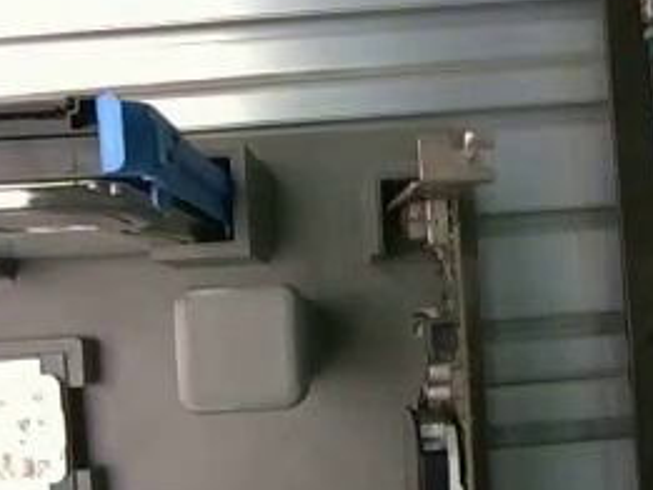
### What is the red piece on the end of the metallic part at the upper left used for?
That piece is blue, not red, and its use isn't clear from the photo.

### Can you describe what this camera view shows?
A grey molded surface with a raised rounded block and several recessed slots holds what look like computer parts, including a circuit board standing on edge and a metallic part with a blue end piece. A white-labelled item sits at the lower left. Ridged silvery metal runs behind and beside the grey surface.

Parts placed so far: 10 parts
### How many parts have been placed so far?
10 parts

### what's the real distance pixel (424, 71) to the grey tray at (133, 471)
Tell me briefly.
About 0.184 m apart.

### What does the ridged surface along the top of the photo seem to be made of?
It seems to be made of metal, possibly aluminum.

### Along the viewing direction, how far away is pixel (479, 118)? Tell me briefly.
It's 0.371 m away.

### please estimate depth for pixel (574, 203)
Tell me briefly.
Pixel (574, 203) sits about 0.366 m away.

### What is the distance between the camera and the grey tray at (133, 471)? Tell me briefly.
Somewhere near 0.365 m.

